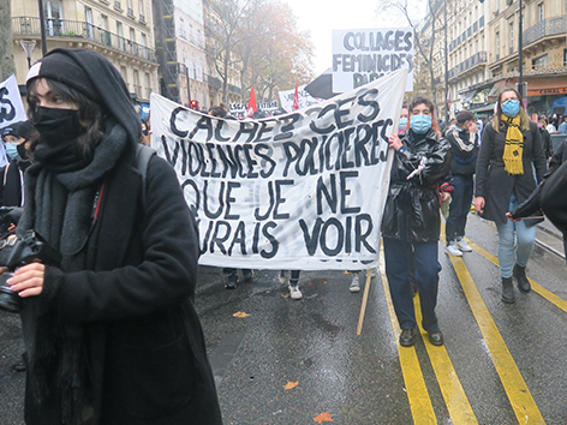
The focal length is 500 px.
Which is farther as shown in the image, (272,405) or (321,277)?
(321,277)

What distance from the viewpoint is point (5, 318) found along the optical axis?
526 centimetres

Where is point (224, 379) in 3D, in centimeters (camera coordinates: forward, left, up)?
(355, 41, -117)

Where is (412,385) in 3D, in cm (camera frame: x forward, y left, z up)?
(329, -86, -115)

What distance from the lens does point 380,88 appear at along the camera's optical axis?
169 inches

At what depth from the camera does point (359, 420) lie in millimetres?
2905

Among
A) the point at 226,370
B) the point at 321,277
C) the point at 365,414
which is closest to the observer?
the point at 365,414

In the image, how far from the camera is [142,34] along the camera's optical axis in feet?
149

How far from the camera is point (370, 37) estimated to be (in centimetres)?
888

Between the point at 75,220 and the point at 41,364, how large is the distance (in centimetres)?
46

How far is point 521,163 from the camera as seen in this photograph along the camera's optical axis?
4.92 metres

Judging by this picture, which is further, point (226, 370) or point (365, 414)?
point (226, 370)

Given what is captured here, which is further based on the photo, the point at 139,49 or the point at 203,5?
the point at 203,5

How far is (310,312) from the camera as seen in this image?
16.0ft

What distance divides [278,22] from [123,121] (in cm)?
5271

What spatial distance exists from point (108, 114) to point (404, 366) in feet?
9.08

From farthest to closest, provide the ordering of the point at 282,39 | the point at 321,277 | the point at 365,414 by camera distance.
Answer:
the point at 282,39
the point at 321,277
the point at 365,414

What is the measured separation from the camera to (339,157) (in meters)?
4.49

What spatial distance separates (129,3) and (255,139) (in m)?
44.0

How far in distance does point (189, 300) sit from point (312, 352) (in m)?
2.31

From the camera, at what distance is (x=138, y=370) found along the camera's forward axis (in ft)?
5.33

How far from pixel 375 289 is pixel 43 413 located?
14.0ft

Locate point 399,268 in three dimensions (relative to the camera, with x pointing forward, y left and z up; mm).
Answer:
(3995, -932, -449)
